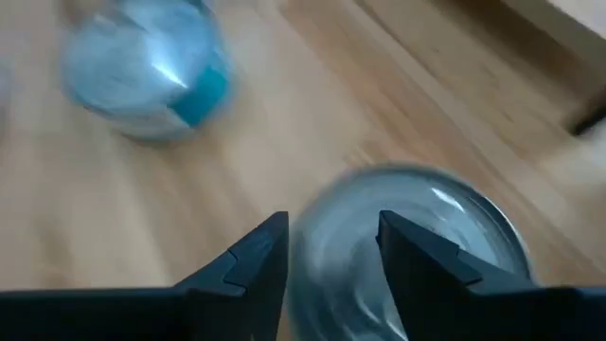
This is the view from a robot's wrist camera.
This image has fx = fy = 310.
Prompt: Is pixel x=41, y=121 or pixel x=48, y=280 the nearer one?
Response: pixel x=48, y=280

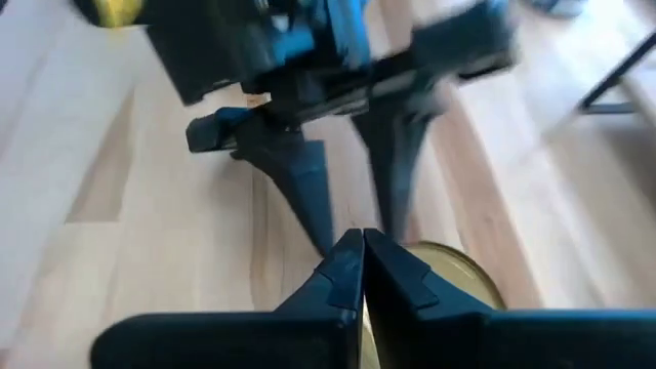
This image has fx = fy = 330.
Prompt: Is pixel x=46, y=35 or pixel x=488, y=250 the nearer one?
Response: pixel x=488, y=250

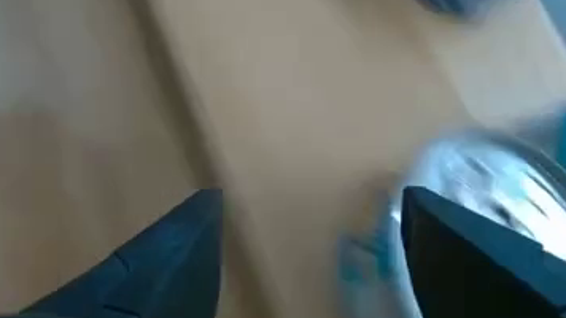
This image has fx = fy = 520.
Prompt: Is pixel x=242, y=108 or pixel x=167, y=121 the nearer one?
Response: pixel x=242, y=108

